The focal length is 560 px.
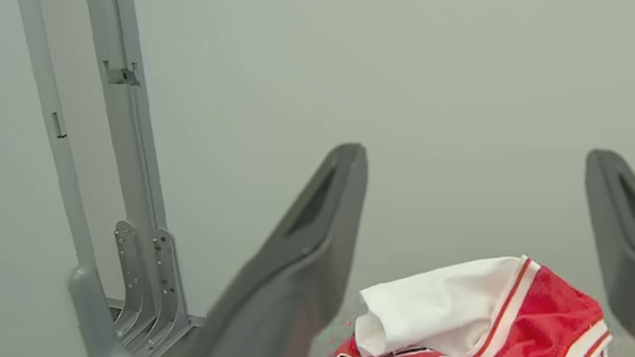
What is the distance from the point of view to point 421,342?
0.346 meters

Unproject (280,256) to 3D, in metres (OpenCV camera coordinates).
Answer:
(-0.005, 0.012, 0.088)

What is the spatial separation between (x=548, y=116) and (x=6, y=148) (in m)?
0.593

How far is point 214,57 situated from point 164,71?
65 mm

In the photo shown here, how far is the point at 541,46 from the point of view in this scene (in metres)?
0.523

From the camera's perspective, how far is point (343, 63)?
59.2 centimetres

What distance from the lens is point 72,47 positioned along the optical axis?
672mm

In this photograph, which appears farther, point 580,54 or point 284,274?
point 580,54

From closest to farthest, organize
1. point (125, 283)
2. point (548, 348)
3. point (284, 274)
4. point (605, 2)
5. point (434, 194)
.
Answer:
point (284, 274), point (548, 348), point (605, 2), point (434, 194), point (125, 283)

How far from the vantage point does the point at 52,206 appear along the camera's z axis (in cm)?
75.2

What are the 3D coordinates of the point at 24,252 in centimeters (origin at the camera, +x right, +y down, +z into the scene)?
(-32.9, 8.4, 73.0)

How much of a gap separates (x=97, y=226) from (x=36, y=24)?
0.257m

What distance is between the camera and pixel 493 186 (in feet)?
1.977

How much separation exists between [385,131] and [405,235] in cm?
13.5

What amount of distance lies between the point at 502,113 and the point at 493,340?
29.1 cm

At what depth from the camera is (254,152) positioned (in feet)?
2.211

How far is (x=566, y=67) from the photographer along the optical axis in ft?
1.719

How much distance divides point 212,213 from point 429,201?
27.5 centimetres

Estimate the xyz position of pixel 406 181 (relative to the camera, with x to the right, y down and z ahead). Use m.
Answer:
(0.101, 0.005, 0.630)

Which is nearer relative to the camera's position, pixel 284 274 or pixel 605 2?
pixel 284 274

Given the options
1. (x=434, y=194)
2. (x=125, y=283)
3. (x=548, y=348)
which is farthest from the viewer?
(x=125, y=283)

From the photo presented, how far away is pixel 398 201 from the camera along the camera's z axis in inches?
25.33

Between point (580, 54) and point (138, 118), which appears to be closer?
point (580, 54)
